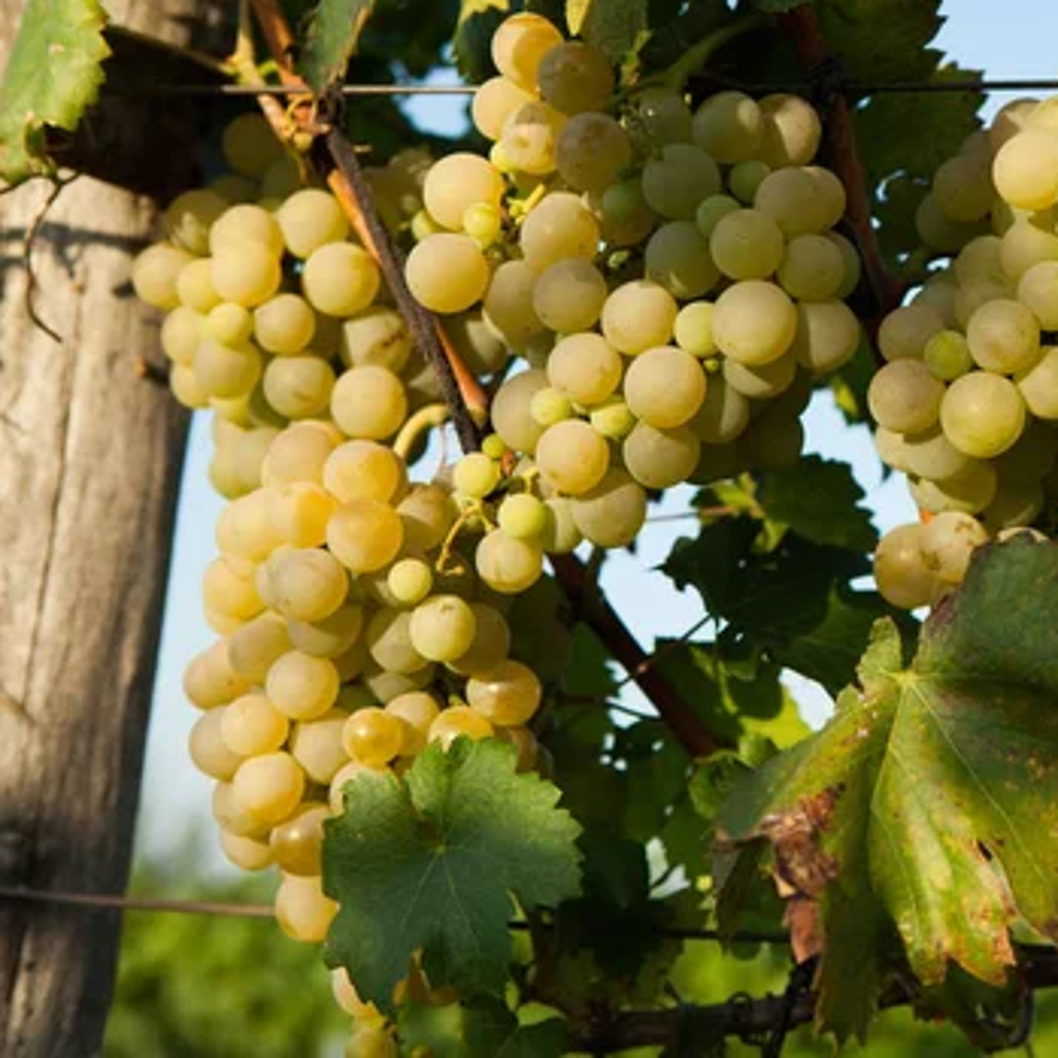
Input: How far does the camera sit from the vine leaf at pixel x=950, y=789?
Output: About 55.1 cm.
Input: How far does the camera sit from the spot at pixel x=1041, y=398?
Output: About 57.5 cm.
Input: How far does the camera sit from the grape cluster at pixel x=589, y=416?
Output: About 60.5 cm.
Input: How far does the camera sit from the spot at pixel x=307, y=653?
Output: About 63.5 cm.
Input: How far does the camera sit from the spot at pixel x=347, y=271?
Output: About 66.8 cm.
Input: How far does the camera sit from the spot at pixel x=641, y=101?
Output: About 60.3 cm.
